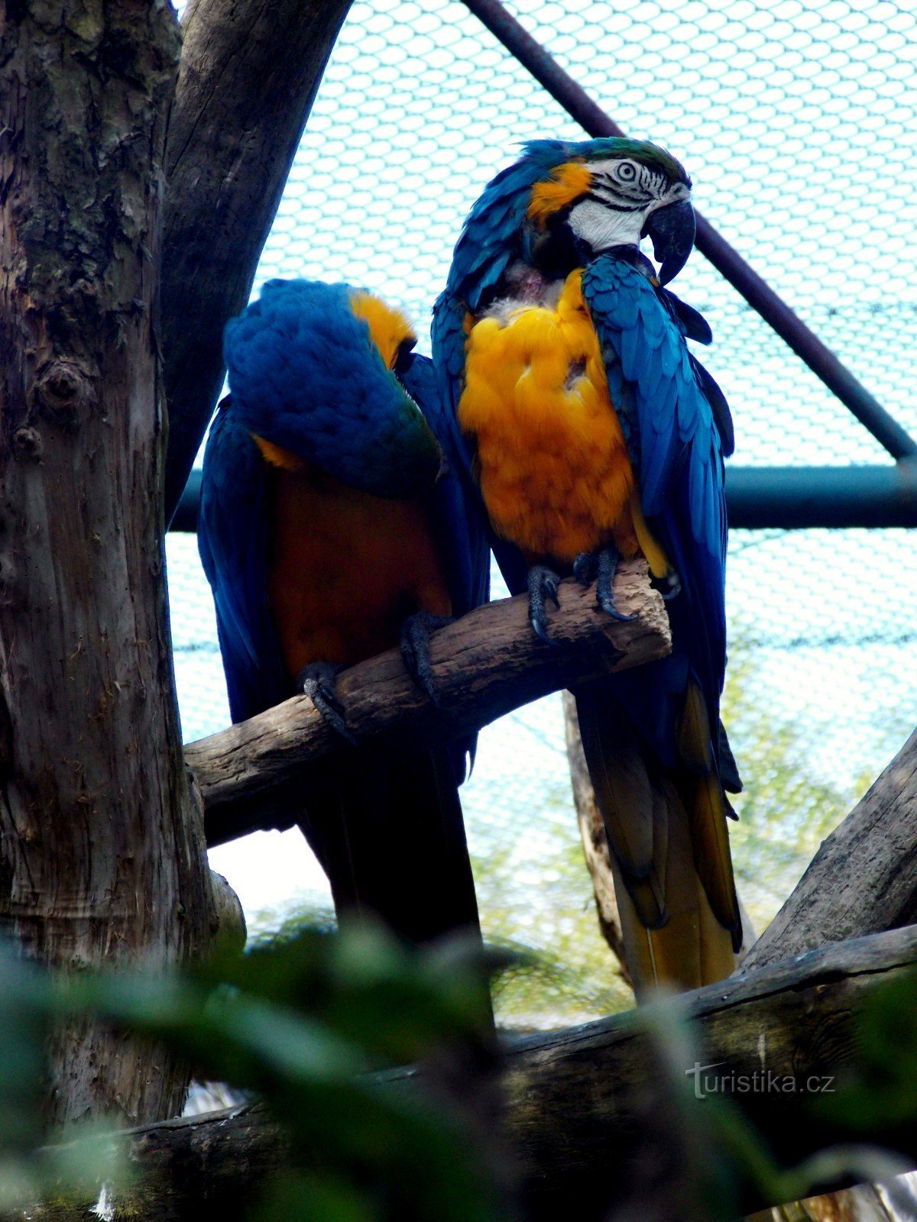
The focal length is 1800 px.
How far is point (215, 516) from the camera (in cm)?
166.9
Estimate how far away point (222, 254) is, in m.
1.603
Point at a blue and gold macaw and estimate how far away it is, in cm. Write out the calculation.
Position in the image: (610, 494)
Endpoints: (549, 146), (696, 983)
Size in pixels = √((696 − 549)² + (983 − 146)²) = 850 px
Physical size ≈ 76.0 cm
Distance from the camera = focal length × physical size / size in pixels = 1800 × 76.0 / 850 = 160.9 cm
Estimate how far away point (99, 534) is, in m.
1.265
